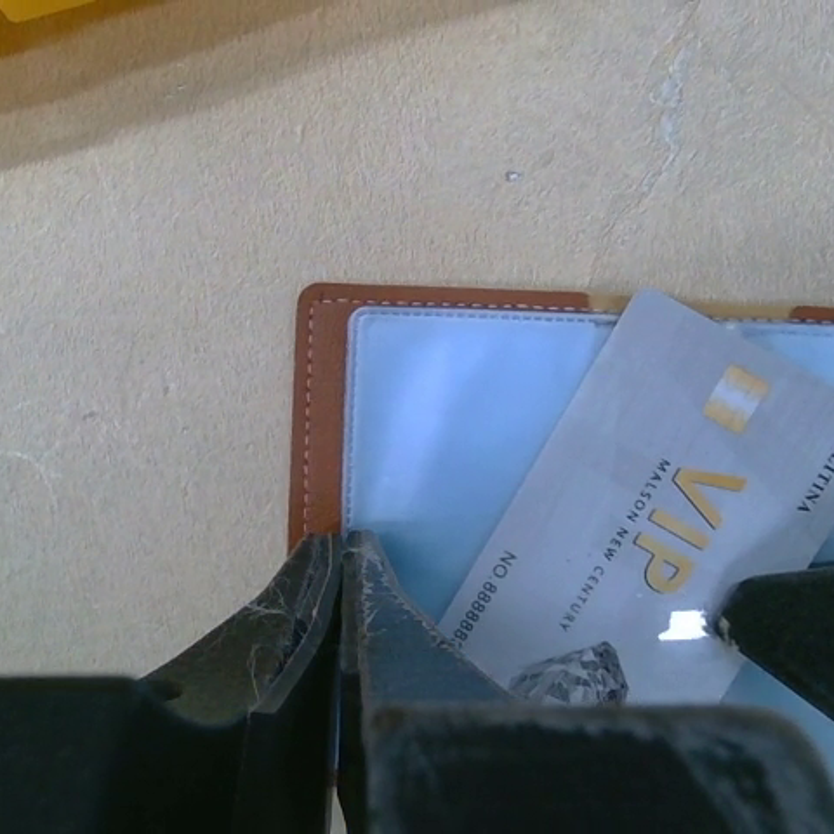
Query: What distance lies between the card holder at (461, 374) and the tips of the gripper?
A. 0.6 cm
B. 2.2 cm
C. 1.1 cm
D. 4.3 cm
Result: D
